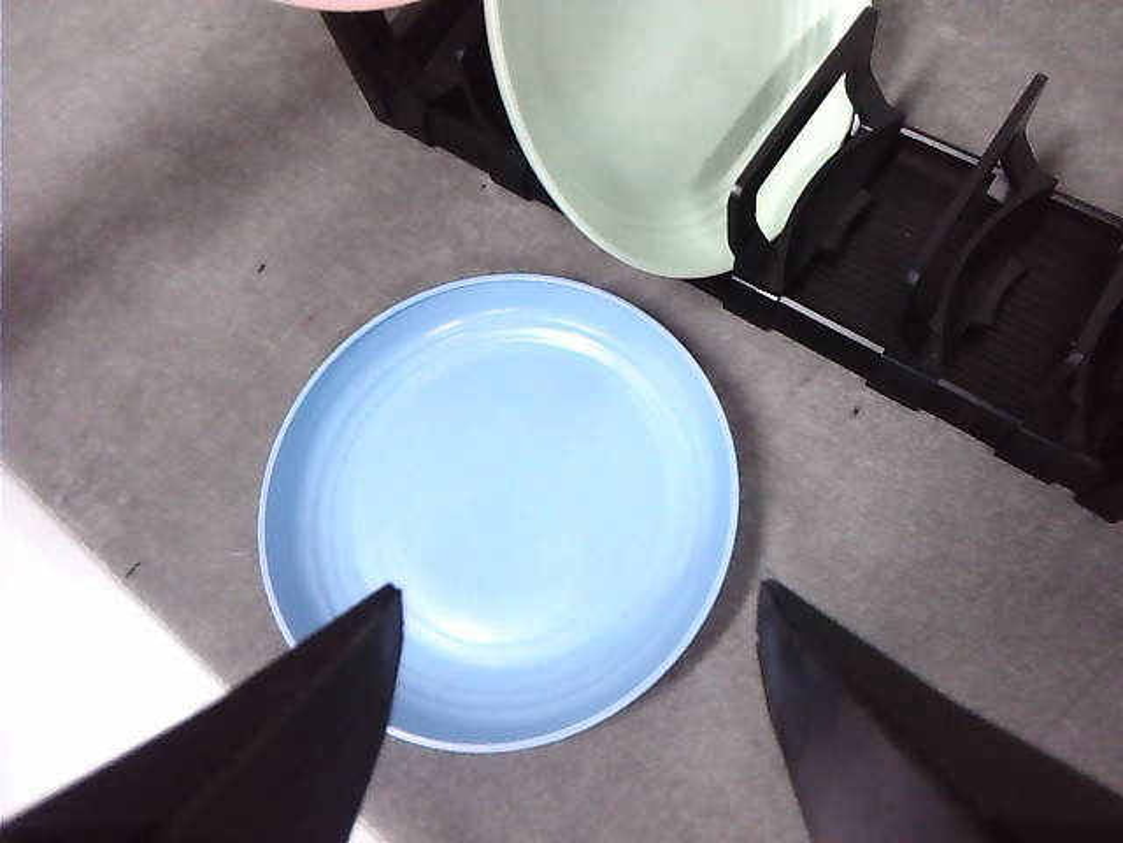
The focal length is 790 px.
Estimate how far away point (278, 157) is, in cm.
43.4
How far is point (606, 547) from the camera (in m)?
0.33
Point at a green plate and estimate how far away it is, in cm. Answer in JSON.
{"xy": [653, 123], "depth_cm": 33.4}
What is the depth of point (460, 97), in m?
0.40
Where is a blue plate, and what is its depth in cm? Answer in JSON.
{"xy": [500, 499], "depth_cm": 34.2}
